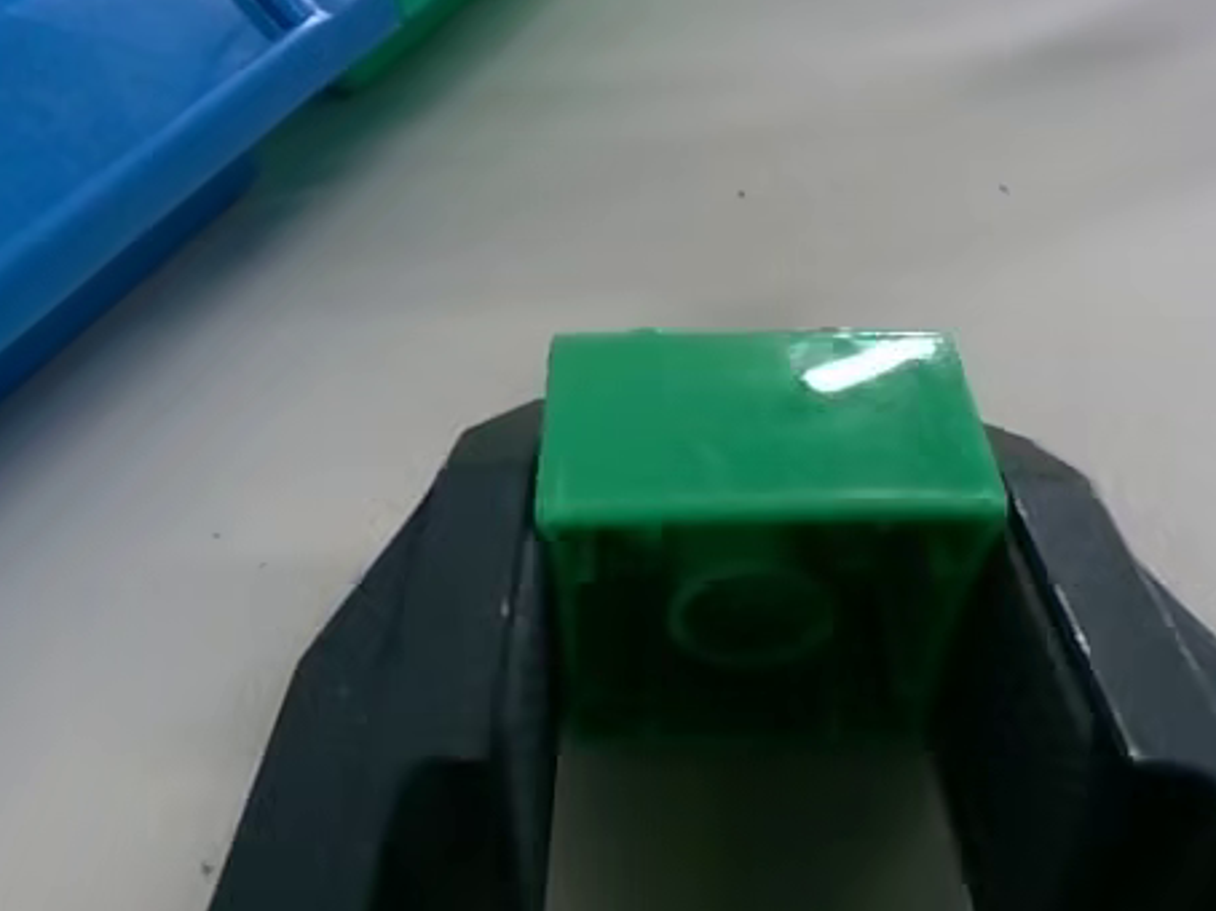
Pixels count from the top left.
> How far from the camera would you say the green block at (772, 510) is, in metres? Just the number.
0.071
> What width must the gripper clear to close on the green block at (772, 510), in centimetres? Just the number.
3.1
